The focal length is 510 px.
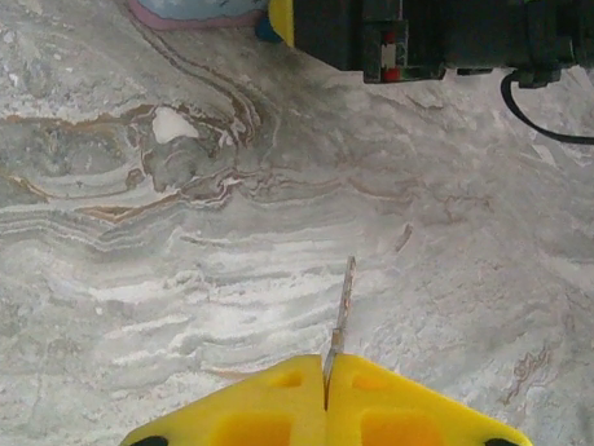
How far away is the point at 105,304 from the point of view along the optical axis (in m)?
0.189

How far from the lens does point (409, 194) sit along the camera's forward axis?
0.318 meters

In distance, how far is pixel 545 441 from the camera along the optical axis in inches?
12.43

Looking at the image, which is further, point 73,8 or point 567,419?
point 567,419

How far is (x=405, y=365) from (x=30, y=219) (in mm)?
190

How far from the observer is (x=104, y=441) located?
17.4 centimetres

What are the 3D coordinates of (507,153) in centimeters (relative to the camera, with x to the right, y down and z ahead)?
(17.7, -5.8, 41.7)

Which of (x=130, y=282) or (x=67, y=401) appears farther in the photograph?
(x=130, y=282)

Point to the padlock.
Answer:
[267,29]

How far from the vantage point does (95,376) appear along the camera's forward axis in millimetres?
179

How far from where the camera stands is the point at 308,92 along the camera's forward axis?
29.4cm

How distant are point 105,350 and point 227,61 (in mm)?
157

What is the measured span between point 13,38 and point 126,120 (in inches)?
2.09

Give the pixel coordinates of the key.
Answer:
[344,304]

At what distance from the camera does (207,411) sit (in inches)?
2.86

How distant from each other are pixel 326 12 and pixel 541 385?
0.275 meters

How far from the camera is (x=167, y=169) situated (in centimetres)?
22.2

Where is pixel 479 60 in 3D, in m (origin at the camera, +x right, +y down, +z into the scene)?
(0.068, -0.061, 0.184)

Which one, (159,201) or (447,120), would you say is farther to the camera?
(447,120)
